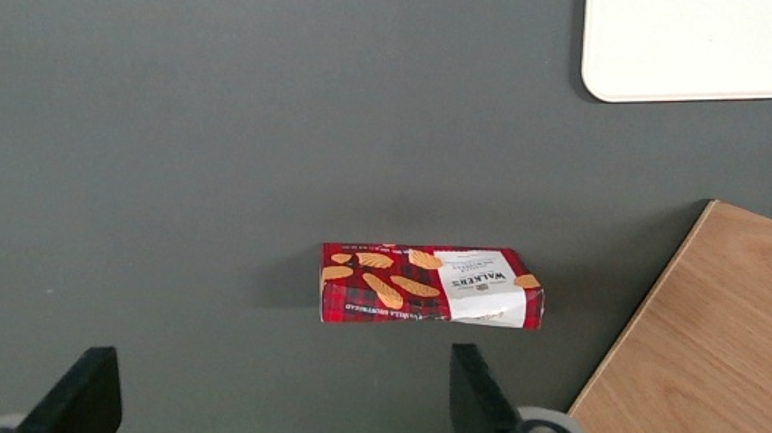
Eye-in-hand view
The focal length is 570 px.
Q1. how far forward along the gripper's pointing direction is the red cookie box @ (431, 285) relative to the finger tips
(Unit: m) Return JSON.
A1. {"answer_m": 0.385}

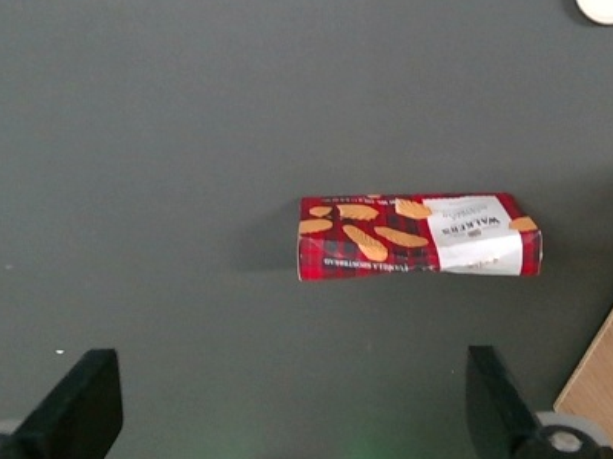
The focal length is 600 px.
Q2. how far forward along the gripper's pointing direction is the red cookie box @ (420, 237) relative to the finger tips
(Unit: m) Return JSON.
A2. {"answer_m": 0.366}

